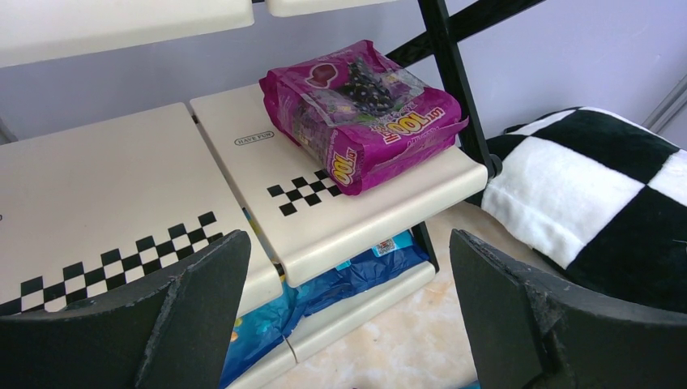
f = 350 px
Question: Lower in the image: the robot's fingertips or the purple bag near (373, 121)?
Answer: The robot's fingertips.

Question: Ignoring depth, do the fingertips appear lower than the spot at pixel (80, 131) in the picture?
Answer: Yes.

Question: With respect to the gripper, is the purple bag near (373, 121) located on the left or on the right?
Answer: Right.

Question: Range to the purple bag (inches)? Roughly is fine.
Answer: 12 in.

